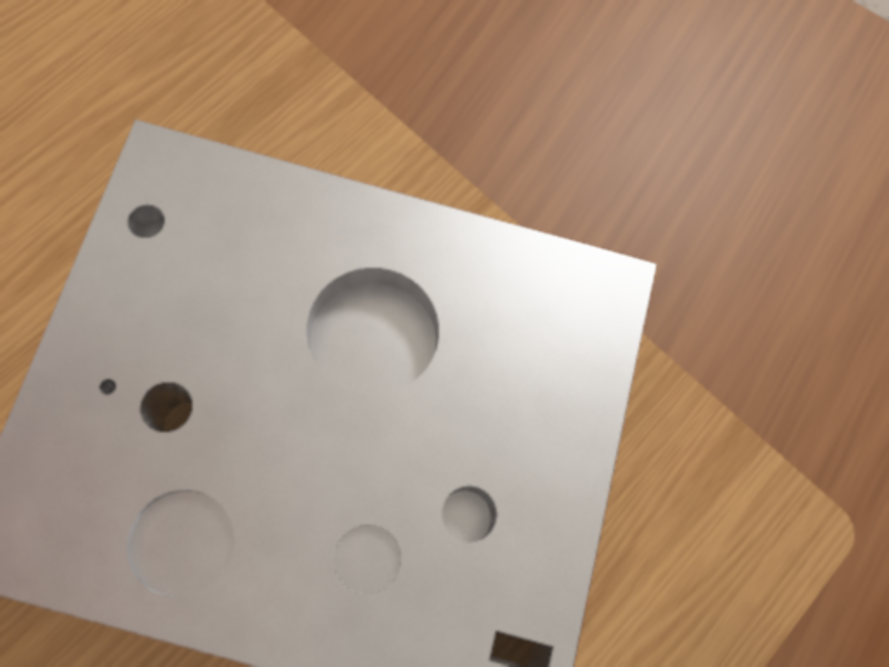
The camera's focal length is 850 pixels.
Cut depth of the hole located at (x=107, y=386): 10 mm
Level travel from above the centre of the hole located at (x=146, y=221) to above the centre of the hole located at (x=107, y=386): 57 mm
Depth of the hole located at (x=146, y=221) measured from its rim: 13 mm
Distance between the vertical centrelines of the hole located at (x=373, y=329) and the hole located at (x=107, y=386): 85 mm
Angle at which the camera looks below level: 73 deg
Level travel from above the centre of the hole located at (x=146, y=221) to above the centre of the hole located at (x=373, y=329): 84 mm
